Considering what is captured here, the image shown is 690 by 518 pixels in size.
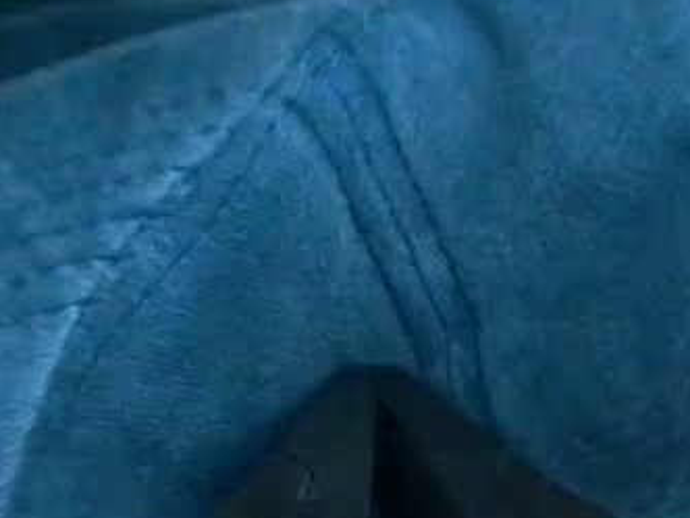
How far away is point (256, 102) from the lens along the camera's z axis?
0.105m

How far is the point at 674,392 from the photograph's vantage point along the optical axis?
4.13 inches

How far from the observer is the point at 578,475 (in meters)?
0.106

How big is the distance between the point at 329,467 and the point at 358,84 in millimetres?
61

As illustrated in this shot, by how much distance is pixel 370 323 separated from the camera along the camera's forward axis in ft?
0.350

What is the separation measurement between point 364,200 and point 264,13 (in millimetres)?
33

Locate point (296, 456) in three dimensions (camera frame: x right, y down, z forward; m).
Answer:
(-0.005, 0.021, 0.073)

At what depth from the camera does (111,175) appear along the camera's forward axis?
10.1cm

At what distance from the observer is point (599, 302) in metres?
0.107

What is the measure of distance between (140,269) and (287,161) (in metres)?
0.029

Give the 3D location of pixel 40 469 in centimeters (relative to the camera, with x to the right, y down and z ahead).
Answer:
(-4.7, 3.2, 10.0)

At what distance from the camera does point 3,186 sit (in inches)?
3.91

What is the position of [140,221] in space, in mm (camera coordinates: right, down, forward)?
(-32, -6, 103)

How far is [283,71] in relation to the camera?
0.105 metres

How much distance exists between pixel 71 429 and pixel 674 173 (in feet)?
0.331

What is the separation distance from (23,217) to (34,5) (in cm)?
3.2

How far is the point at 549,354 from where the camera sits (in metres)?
0.107

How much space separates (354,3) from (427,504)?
75 millimetres
